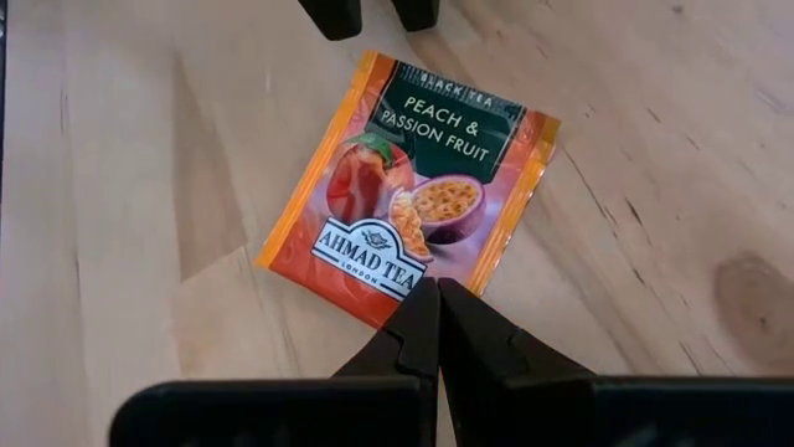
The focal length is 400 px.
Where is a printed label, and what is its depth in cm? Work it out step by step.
Pixel: (360, 247)
Endpoints: (324, 226), (421, 276)
Span in pixels = √((421 - 324)² + (276 - 226)²) = 109 px
Actual span ≈ 3.0 cm
Distance from the camera = focal length · actual span / span in pixels = 400 · 3.0 / 109 = 11.0 cm
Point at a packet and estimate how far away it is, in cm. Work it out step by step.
Pixel: (423, 174)
Endpoints: (350, 312), (467, 87)
Span in pixels = √((467 - 350)² + (312 - 87)²) = 254 px
Actual span ≈ 6.8 cm
Distance from the camera = focal length · actual span / span in pixels = 400 · 6.8 / 254 = 10.7 cm
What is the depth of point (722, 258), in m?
0.086
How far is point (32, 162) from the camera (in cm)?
16.7
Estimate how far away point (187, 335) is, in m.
0.119
